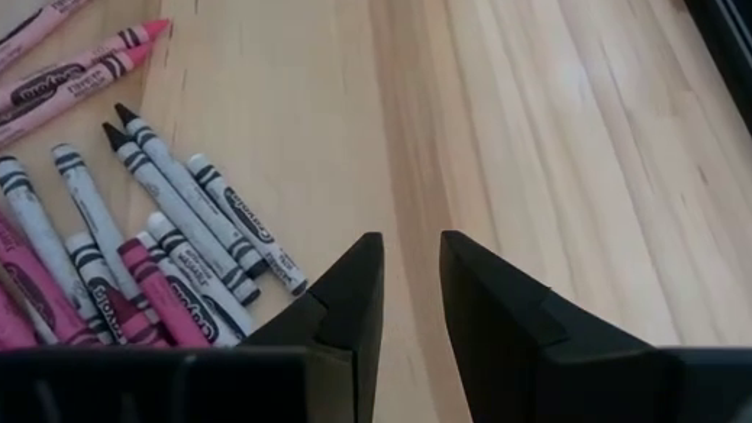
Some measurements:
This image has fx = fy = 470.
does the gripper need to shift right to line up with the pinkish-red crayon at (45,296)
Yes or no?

no

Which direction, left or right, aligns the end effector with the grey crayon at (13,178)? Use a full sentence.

To grasp the grey crayon at (13,178), the jaws have to slide left.

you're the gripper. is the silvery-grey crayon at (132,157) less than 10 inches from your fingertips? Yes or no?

yes

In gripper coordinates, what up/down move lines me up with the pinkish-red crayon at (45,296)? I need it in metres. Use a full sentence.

The gripper's vertical error to the pinkish-red crayon at (45,296), expressed in its own frame, is 0.036 metres down.

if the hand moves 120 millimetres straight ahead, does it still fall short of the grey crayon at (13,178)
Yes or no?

no

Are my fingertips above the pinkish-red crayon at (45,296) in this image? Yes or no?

Yes.

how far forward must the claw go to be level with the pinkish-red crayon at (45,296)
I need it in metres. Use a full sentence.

Only counting the approach direction, the pinkish-red crayon at (45,296) is forward of the fingertip plane by 0.031 metres.

